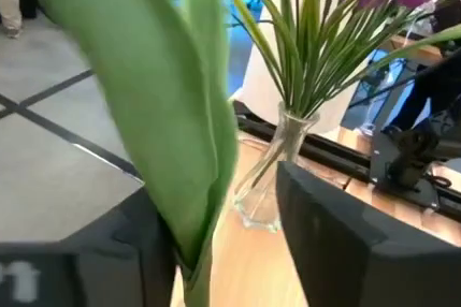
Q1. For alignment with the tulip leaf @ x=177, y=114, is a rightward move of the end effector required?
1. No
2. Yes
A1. 1

